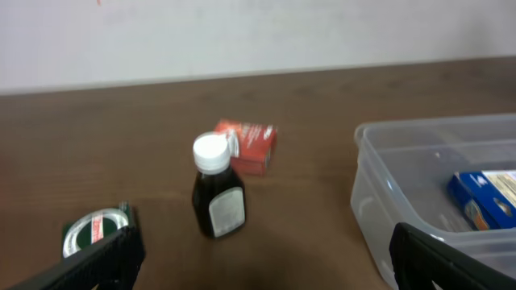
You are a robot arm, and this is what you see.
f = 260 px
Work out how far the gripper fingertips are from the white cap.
4.8 inches
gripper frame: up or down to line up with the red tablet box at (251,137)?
down
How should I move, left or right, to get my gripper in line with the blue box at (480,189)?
right
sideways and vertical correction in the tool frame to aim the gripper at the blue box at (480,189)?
right: 9.2 inches and down: 3.5 inches
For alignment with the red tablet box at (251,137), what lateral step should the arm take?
left: 0.4 inches
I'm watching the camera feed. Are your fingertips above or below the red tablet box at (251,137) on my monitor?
below
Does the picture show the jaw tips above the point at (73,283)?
yes
